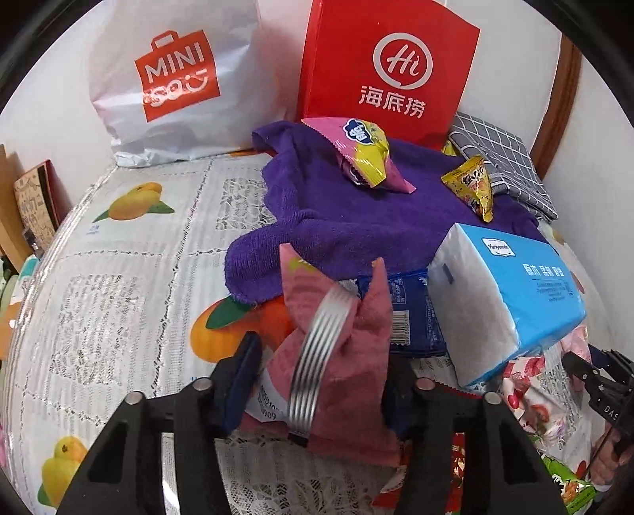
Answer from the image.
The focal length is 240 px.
The estimated distance from the spot at pixel (257, 465) to the yellow snack at (472, 186) is 0.339 m.
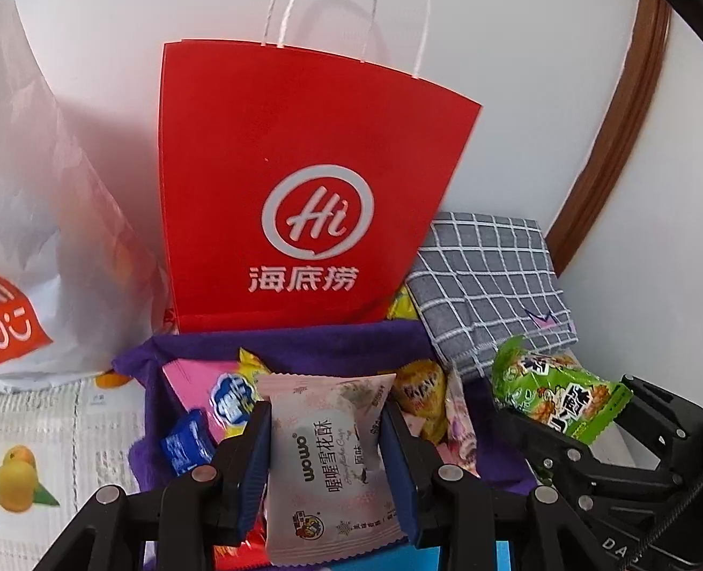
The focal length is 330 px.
The estimated distance from the spot at pixel (297, 435) to the purple fleece cloth at (278, 346) is 0.207 m.
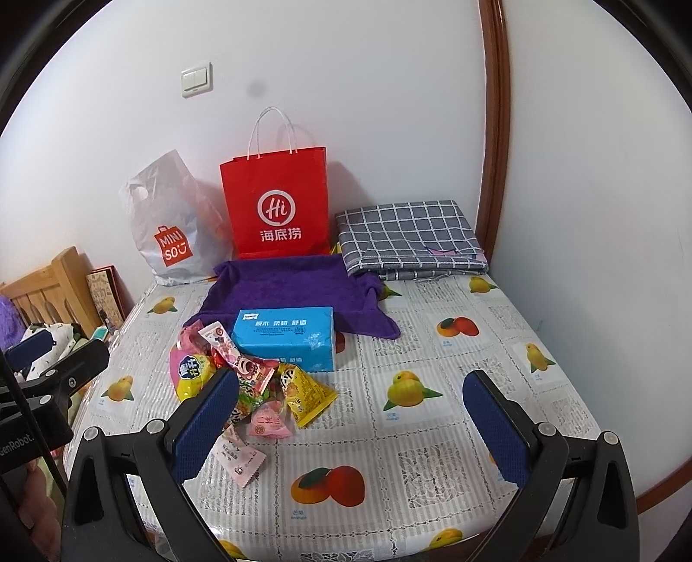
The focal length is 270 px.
The estimated distance from the desk at (432, 466) to the spot at pixel (261, 458) is 0.203 m.
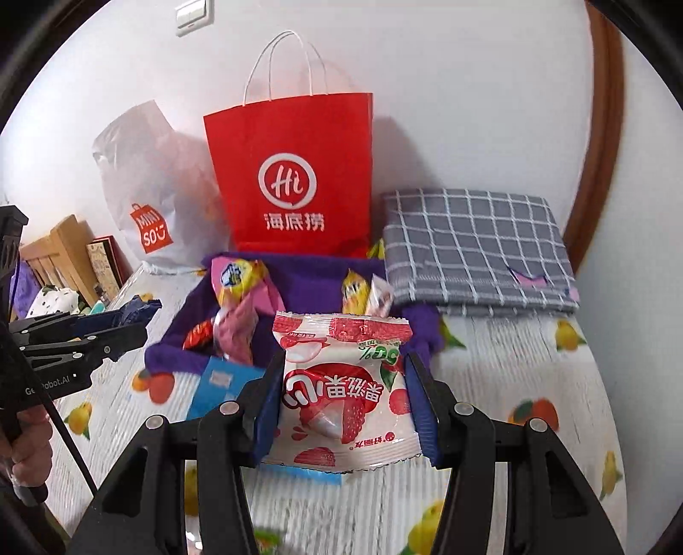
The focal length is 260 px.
The estimated distance from the snacks at (233, 278) to the towel at (307, 282) is 0.116 m.
